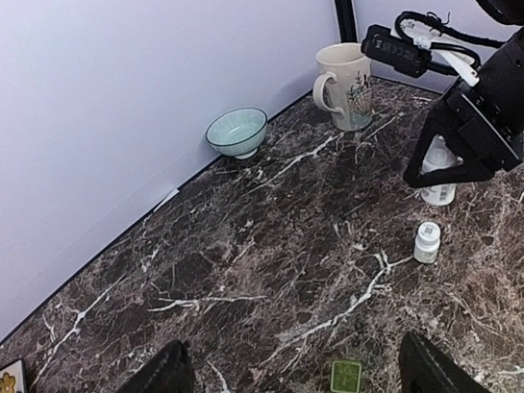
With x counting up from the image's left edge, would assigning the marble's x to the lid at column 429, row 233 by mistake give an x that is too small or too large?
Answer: too small
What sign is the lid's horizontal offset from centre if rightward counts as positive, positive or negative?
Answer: positive
